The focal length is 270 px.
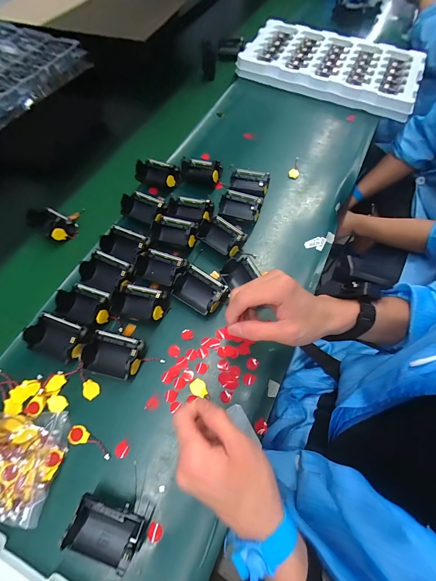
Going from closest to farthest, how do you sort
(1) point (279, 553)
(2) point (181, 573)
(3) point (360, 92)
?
(1) point (279, 553)
(2) point (181, 573)
(3) point (360, 92)

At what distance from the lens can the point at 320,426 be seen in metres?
0.39

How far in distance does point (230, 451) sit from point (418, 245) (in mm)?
679

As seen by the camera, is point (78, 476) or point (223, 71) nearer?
point (78, 476)

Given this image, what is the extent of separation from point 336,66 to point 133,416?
87.0 cm

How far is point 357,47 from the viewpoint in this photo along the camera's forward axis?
682 millimetres

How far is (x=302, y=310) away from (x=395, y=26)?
1.04 m

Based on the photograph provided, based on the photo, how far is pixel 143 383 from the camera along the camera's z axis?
1.188 feet

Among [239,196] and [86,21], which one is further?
[86,21]

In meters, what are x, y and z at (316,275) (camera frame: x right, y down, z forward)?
(0.161, -0.024, 0.439)

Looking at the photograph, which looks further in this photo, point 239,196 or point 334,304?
point 239,196

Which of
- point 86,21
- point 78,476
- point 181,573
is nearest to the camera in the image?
point 181,573

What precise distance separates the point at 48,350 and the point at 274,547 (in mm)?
341

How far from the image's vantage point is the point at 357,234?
2.414ft

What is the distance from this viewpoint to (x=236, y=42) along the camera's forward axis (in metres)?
0.77

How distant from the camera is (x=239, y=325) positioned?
29.4cm

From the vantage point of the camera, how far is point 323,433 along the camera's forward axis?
0.39 meters

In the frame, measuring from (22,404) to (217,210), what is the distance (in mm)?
397

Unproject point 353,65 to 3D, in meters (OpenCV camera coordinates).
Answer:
(0.332, -0.549, 0.659)

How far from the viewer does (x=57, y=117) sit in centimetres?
66.8

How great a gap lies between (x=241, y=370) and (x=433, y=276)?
1.743 ft

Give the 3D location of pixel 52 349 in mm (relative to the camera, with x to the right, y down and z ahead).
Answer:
(-228, 81, 371)

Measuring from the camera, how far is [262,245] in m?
0.47
